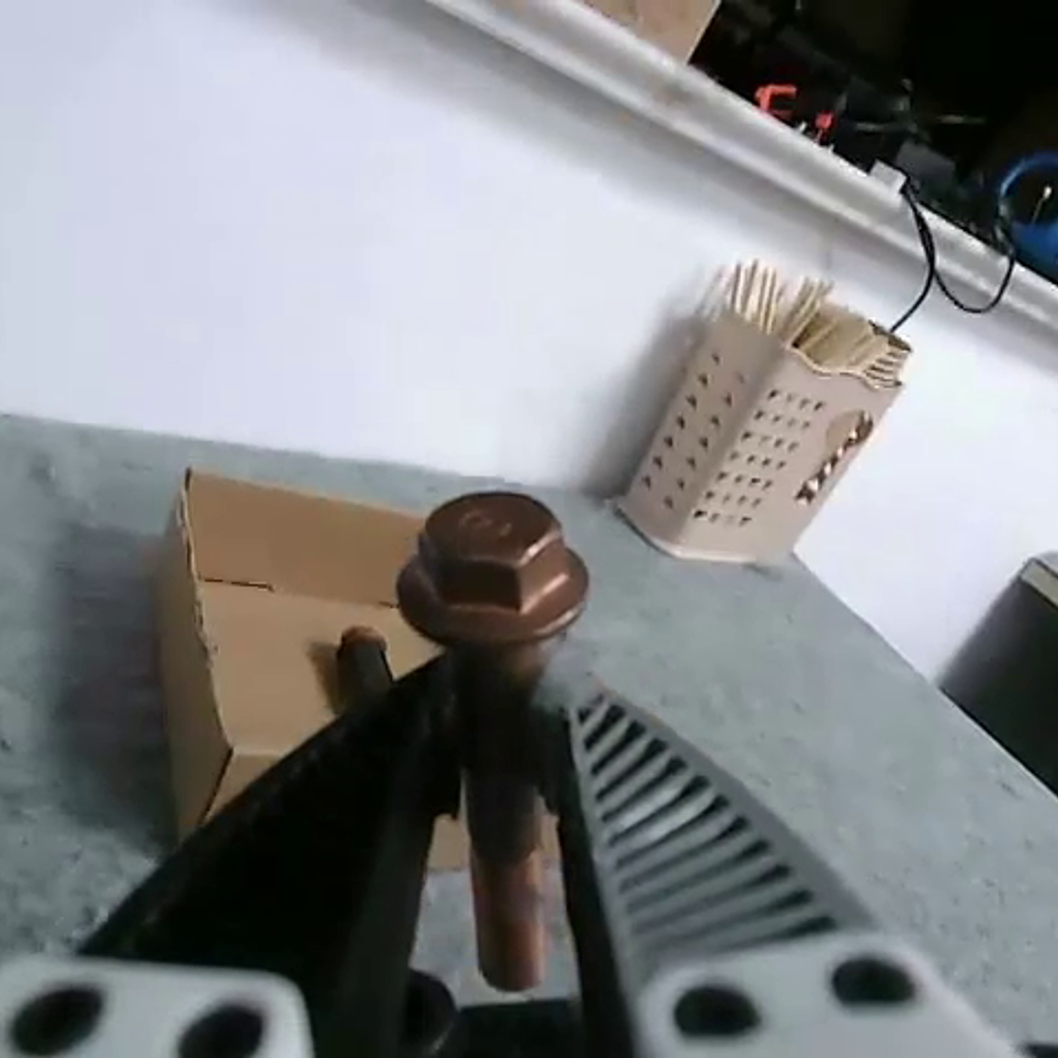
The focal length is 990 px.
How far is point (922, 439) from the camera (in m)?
0.904
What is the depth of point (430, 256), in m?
0.534
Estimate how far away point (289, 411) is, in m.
0.543
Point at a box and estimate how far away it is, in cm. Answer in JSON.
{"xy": [270, 571], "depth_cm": 42.1}
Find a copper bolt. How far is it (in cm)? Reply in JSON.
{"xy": [479, 605], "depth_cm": 11.4}
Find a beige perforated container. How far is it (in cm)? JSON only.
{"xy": [759, 435], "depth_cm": 66.5}
